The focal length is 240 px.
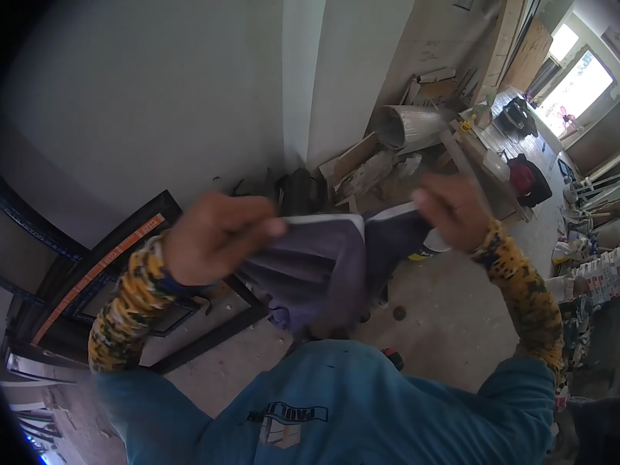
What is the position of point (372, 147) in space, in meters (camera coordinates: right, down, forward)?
(0.402, -0.564, 1.461)

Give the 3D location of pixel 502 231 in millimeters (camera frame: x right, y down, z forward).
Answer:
(224, -3, 211)

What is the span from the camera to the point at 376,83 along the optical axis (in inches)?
32.44

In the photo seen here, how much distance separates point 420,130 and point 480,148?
0.468 metres

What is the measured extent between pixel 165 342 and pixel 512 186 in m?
2.689

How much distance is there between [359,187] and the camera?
153.4 cm

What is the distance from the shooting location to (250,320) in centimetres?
134.1

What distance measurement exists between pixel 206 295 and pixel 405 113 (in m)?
1.615

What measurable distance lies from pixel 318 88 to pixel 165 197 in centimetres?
59.2

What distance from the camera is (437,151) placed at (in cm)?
179.0

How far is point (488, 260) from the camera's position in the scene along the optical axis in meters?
0.214

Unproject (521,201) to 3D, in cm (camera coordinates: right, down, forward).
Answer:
(150.1, -24.0, 118.4)

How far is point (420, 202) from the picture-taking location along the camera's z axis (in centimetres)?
21.0

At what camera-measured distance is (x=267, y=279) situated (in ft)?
0.960

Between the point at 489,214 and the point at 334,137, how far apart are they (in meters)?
0.883

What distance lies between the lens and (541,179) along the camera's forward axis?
1.026 metres

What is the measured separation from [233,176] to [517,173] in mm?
1825

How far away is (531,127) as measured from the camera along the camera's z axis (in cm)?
162.3
